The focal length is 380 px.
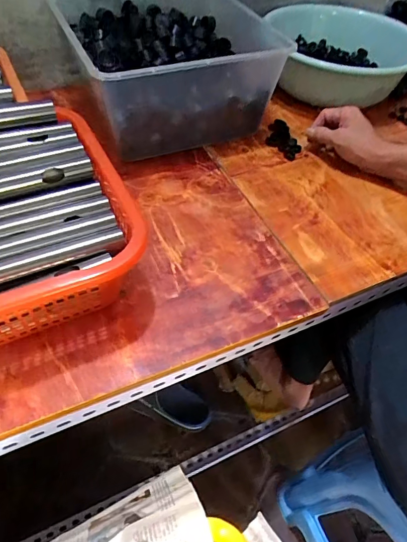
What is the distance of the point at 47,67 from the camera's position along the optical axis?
2.243 feet

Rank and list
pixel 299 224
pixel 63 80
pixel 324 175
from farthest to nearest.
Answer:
pixel 63 80, pixel 324 175, pixel 299 224

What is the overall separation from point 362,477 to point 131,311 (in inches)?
19.18

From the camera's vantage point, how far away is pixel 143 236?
349mm

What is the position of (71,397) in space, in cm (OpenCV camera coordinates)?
(-12.5, 12.0, 35.6)

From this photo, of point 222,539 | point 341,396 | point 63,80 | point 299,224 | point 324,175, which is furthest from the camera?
point 341,396

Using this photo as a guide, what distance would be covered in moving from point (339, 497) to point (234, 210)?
53.5 centimetres

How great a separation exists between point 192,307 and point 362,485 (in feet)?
1.47

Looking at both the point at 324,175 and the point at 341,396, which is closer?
the point at 324,175

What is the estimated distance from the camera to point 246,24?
707 mm

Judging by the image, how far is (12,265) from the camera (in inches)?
14.04

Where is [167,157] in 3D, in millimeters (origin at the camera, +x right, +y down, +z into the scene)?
(-56, -176, 597)

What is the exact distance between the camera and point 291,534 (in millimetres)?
821

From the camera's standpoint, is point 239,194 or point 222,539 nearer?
point 222,539

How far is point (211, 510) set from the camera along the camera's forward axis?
829mm

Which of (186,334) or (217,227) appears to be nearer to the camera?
(186,334)

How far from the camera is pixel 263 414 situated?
93.5cm

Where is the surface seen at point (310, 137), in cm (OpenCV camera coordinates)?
(17.6, -21.8, 62.7)

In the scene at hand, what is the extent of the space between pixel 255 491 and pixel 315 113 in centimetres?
83.2

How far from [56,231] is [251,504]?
2.612 ft

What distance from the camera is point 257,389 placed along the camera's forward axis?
0.95m

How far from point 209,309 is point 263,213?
18.0cm

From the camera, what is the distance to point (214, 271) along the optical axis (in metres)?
0.47
